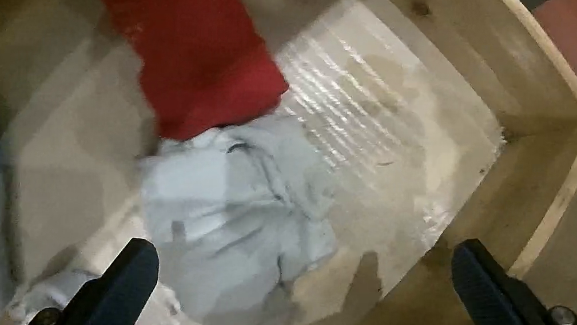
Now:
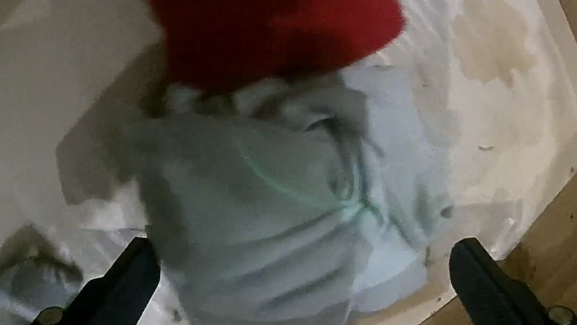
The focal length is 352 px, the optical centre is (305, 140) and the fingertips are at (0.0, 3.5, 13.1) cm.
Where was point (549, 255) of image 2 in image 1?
[463, 236]
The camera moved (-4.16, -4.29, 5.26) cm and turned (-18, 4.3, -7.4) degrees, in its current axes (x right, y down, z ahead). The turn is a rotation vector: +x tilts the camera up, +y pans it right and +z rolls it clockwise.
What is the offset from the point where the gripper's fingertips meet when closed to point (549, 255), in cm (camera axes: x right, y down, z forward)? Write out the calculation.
Same point in image 1: (463, 236)
Lens distortion: too large to triangulate
Depth ≈ 13.9 cm
Right of the camera ≈ 12.3 cm
Down from the camera ≈ 5.8 cm
From the fingertips = (right, down, depth) − fingertips = (12.3, 5.8, 13.9) − (0.0, 3.5, 13.1) = (12.3, 2.3, 0.8) cm
Would closing now pinch that exact spot? no
